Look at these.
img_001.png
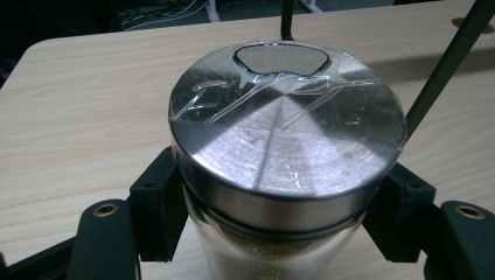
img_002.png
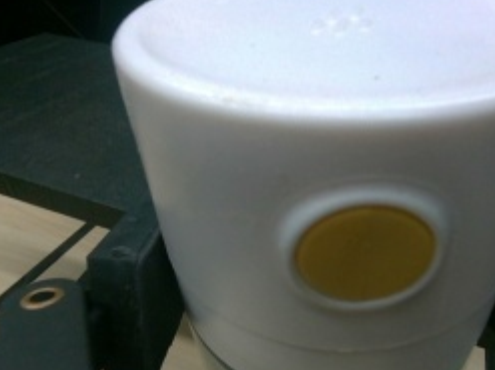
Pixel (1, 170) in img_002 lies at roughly 225 millimeters from the camera.
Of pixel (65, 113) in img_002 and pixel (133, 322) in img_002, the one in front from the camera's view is pixel (133, 322) in img_002.
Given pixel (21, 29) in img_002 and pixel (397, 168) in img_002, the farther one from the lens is pixel (21, 29) in img_002.
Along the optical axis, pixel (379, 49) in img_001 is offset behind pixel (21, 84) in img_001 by 80 millimeters.
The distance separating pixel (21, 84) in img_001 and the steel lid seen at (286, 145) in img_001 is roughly 320 millimeters.
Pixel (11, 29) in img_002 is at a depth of 1497 millimeters.
